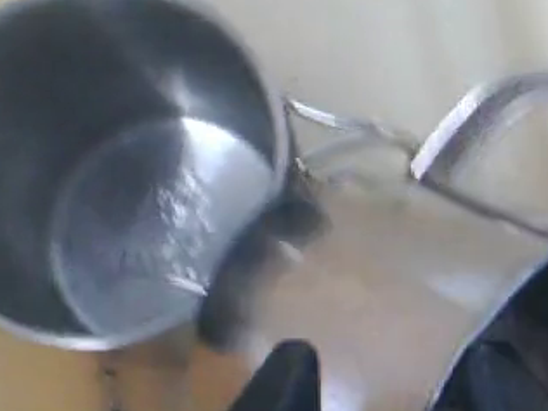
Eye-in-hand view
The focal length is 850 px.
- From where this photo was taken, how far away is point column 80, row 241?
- 28.3 centimetres
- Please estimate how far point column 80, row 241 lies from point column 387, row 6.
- 13.6 centimetres
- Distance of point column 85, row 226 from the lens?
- 28.5 centimetres
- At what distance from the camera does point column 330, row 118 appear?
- 29.9 centimetres
